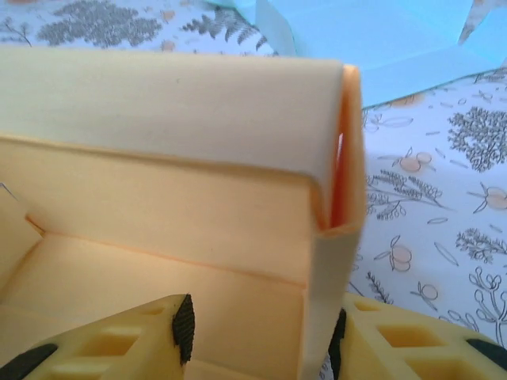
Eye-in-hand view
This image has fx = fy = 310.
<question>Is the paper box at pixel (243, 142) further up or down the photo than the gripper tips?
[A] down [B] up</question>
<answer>B</answer>
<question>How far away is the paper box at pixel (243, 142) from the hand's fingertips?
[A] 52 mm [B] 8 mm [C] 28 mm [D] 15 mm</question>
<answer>A</answer>
